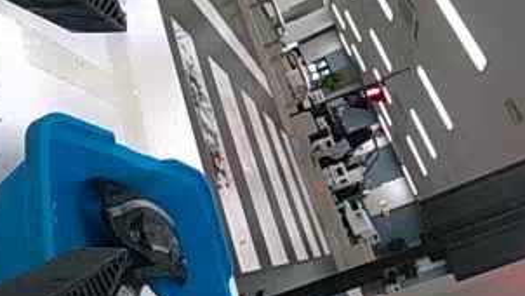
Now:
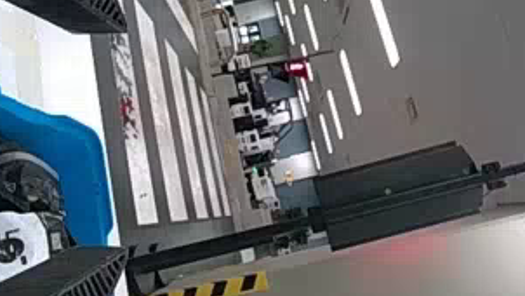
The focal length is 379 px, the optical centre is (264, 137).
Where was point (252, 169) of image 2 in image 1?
[345, 204]
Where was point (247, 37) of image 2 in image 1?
[317, 73]
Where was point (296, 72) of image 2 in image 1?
[373, 97]
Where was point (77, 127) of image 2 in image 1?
[186, 171]
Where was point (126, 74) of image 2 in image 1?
[210, 127]
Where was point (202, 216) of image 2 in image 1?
[302, 258]
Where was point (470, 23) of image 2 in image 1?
out of view
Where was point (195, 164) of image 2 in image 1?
[287, 205]
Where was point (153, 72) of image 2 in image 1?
[235, 121]
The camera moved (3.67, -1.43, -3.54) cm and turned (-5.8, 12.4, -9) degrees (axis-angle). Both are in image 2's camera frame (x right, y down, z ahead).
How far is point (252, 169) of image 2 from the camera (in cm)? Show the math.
Match in image 1: (345, 204)
Lens distortion: small
Without the rotation = (345, 204) rotated by (5.8, -12.4, 9) degrees = (253, 169)
Shift in x = 253 − 252 = 1 px, too small to triangulate
Depth by eye ≈ 889.0 cm
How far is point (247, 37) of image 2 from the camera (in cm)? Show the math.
Match in image 1: (317, 73)
Lens distortion: small
Without the rotation = (317, 73) rotated by (5.8, -12.4, 9) degrees = (248, 36)
Shift in x = 248 − 247 = 1 px, too small to triangulate
Depth by eye ≈ 820.5 cm
